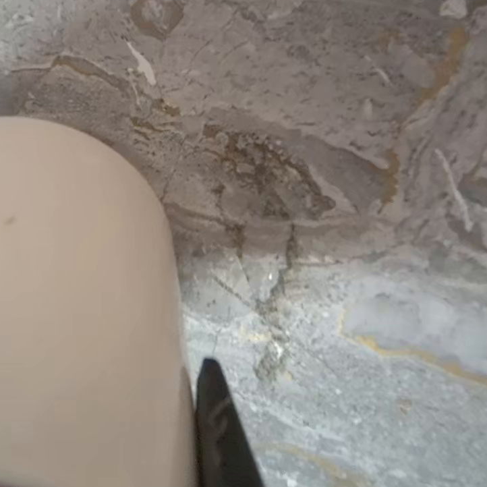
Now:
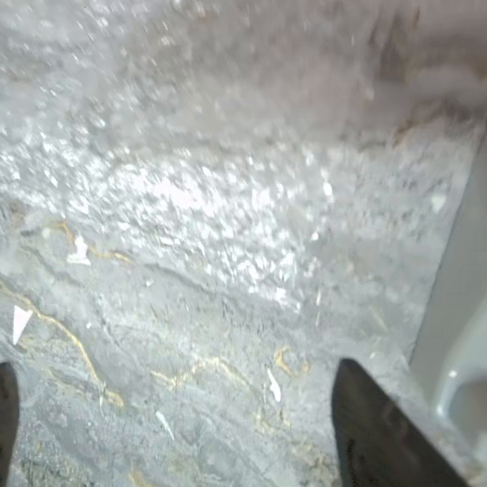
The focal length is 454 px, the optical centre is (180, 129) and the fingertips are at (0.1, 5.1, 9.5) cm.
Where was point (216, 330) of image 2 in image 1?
[43, 15]
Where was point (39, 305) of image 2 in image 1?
out of view
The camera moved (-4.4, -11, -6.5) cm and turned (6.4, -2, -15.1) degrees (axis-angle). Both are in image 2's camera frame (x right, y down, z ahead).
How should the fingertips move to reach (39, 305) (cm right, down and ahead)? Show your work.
In image 1: out of view, so can't triangulate
Depth by eye ≈ 22.6 cm
Right of the camera ≈ -7.0 cm
Down from the camera ≈ 8.2 cm
From the fingertips = (right, down, depth) - fingertips = (-7.0, 8.2, 22.6) - (0.1, 5.1, 9.5) = (-7.1, 3.1, 13.1) cm
Between the fingers? no
